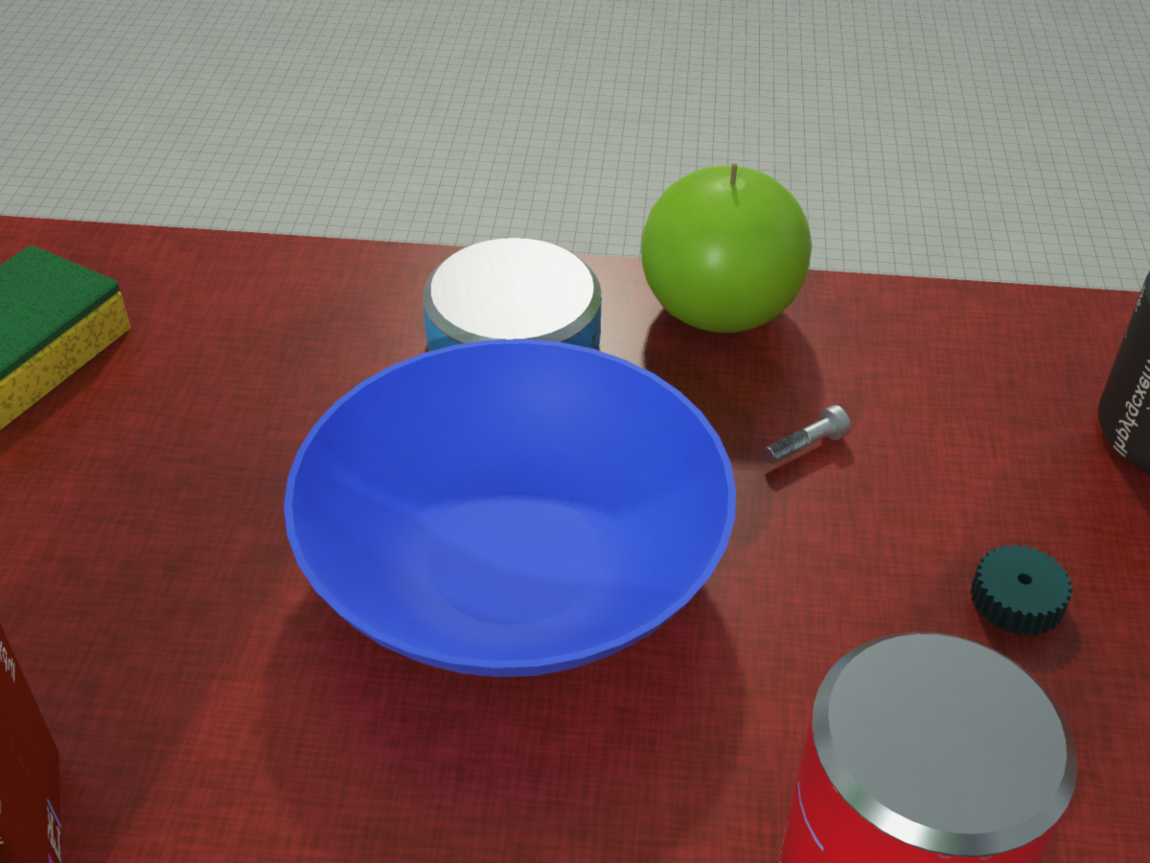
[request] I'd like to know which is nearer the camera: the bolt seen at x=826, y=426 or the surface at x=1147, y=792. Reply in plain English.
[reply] The surface at x=1147, y=792, by the look of it.
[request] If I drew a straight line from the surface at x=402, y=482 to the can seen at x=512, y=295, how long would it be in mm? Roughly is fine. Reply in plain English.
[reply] Straight line: 112 millimetres.
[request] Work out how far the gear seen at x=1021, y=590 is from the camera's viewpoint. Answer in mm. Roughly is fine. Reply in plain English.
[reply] 546 millimetres.
